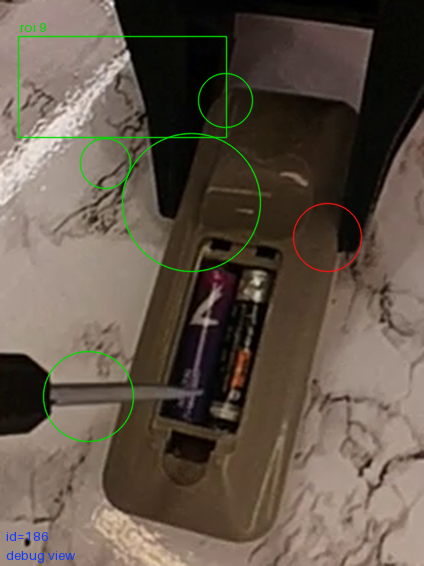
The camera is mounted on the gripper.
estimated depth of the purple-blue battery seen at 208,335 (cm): 18.1
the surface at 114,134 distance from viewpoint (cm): 22.4
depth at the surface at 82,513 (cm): 18.8
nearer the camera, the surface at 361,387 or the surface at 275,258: surface at 275,258
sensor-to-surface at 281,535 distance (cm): 19.7
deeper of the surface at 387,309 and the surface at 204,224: surface at 387,309
